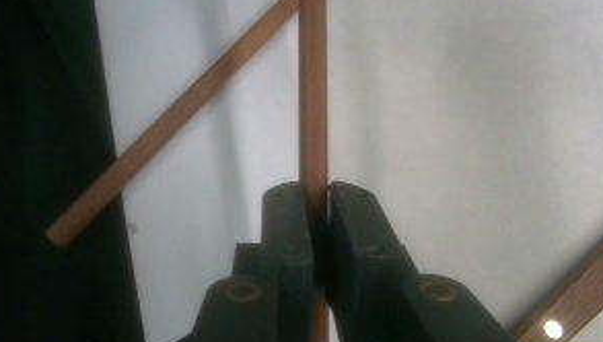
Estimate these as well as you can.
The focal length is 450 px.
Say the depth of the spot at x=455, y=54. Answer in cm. 18
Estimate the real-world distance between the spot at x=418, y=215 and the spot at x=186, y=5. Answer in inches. 5
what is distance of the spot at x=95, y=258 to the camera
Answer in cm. 15
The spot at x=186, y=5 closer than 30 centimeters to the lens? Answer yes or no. yes
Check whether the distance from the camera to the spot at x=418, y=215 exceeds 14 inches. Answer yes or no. no
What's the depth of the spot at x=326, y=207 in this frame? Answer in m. 0.09
